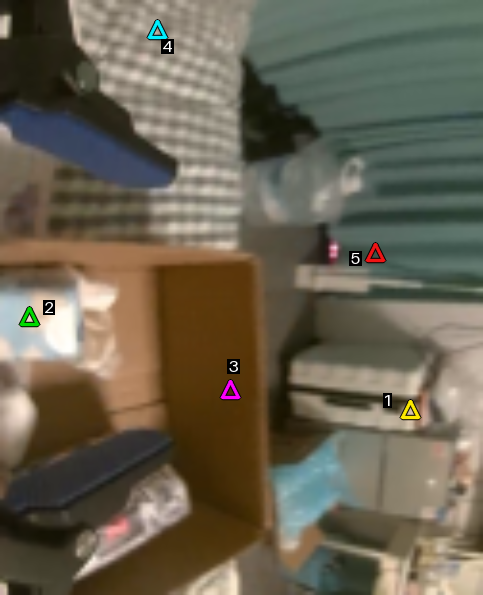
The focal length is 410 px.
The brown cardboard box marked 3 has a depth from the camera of 301 mm.
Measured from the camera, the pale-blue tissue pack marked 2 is 218 mm away.
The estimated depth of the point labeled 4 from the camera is 334 mm.
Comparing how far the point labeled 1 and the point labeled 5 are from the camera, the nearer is the point labeled 1.
